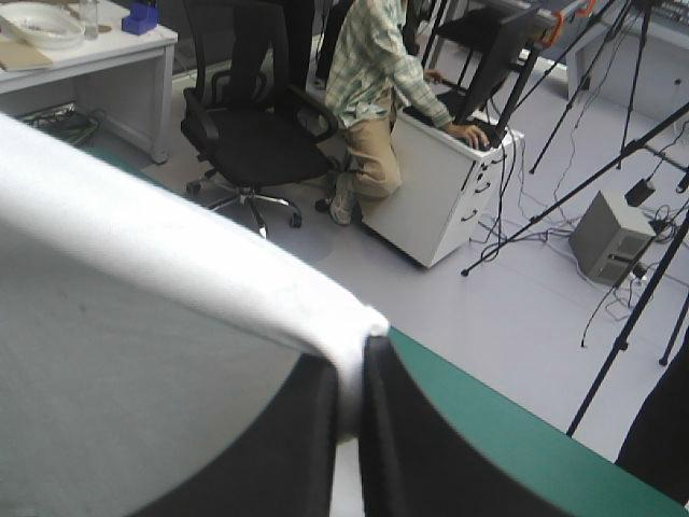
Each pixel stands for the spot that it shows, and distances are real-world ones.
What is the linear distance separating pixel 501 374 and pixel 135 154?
1.922 m

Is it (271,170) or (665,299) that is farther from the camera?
(665,299)

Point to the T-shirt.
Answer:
(140,322)

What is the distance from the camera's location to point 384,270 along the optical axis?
235.8 centimetres

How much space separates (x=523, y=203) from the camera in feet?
9.995

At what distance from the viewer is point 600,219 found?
2626 millimetres

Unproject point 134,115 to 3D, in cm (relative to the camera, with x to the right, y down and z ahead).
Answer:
(-99.9, -56.2, 255.3)

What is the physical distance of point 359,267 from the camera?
2.336 m

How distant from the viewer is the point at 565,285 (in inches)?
101.90

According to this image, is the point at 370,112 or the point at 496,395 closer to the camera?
the point at 496,395

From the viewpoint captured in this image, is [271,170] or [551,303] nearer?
[271,170]

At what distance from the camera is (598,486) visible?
0.739m

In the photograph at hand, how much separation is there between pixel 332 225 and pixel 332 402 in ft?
8.014

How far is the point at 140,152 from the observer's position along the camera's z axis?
2.603 meters

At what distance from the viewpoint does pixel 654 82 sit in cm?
395.9

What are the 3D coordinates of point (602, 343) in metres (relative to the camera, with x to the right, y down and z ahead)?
(1.115, 0.471, 2.311)

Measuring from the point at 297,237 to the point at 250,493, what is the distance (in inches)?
92.07

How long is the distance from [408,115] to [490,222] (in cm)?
103.6
